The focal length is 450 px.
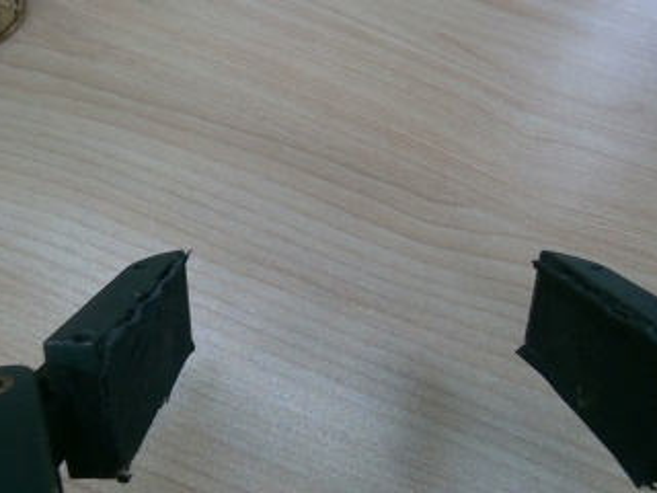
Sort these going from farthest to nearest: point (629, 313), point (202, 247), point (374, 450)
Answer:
point (202, 247), point (374, 450), point (629, 313)

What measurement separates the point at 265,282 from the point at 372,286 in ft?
0.108

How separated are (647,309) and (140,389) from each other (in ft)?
0.266

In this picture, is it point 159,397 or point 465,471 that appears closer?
point 159,397

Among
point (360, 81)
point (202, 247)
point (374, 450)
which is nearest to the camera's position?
point (374, 450)

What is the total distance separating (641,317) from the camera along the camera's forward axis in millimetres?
66

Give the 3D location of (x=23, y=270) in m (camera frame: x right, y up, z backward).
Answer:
(-0.089, -0.007, -0.128)

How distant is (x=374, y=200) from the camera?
15.7cm

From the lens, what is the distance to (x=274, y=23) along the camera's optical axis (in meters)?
0.201

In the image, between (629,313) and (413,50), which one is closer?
(629,313)

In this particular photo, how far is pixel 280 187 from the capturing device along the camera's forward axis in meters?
0.155

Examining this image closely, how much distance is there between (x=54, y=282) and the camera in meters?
0.128

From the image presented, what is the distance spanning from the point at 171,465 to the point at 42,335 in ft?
0.166

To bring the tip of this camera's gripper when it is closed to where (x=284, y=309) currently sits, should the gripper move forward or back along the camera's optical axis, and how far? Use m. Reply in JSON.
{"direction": "forward", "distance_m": 0.020}

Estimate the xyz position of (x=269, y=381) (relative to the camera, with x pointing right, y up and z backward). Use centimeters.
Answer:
(-1.6, -3.7, -12.1)

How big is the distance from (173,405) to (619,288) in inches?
4.05

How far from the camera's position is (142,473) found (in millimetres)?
106

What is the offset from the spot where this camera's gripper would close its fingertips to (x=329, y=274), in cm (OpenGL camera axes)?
(-0.6, -0.2, -2.7)

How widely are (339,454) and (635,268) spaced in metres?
0.120

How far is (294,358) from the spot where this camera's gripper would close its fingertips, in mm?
32

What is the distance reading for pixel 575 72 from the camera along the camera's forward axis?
209mm

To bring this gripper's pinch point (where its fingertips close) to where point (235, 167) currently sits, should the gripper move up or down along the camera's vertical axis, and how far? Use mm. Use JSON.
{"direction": "up", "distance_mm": 34}

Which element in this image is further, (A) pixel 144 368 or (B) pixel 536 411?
(B) pixel 536 411

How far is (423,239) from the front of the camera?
151 mm

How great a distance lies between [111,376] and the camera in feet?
0.210

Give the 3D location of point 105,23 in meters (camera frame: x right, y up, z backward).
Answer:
(-0.095, 0.096, -0.188)

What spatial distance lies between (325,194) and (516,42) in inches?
5.36
